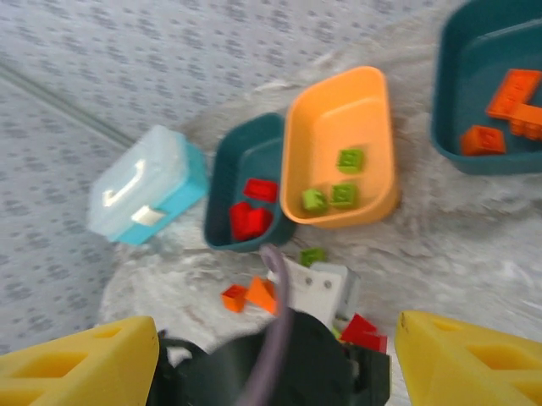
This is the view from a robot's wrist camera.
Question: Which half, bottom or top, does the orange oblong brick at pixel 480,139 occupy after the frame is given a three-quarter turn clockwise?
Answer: top

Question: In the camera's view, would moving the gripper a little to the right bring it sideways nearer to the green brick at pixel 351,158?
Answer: yes

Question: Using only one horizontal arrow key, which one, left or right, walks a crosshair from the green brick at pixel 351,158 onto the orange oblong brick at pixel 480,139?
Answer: right

